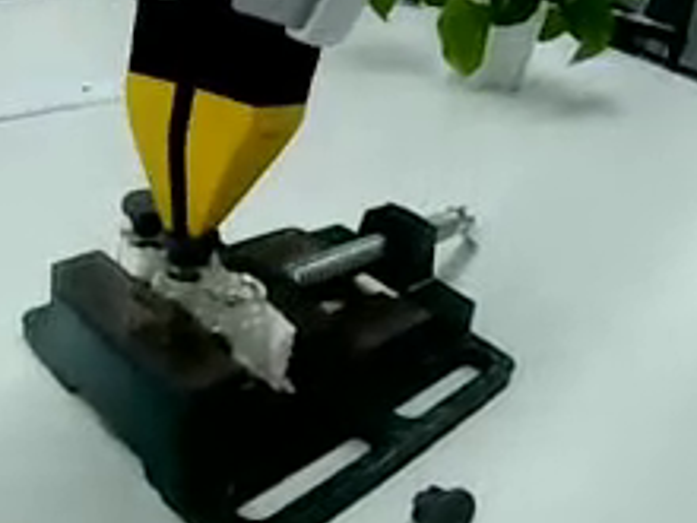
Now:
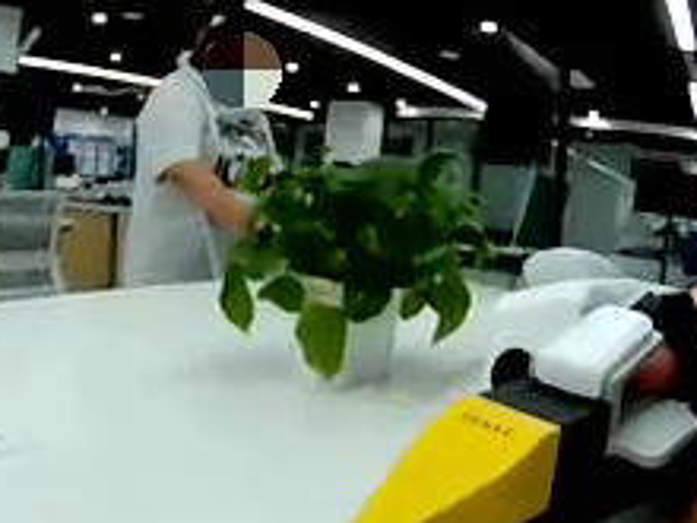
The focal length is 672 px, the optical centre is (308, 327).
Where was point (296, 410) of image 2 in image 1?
[433, 98]
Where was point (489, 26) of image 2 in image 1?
out of view
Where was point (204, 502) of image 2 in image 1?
[345, 153]
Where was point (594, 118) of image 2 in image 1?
out of view
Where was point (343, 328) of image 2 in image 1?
[486, 29]
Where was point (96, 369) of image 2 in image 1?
hidden
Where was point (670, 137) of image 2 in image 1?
out of view
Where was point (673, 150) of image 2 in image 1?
out of view
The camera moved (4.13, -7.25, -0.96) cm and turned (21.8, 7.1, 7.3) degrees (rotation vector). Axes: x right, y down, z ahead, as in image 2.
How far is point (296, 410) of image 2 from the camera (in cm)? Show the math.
Same point in image 1: (433, 98)
Lens distortion: too large to triangulate
Depth ≈ 72.5 cm
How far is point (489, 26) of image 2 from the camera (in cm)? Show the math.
Same point in image 1: out of view, so can't triangulate
Depth ≈ 513.6 cm
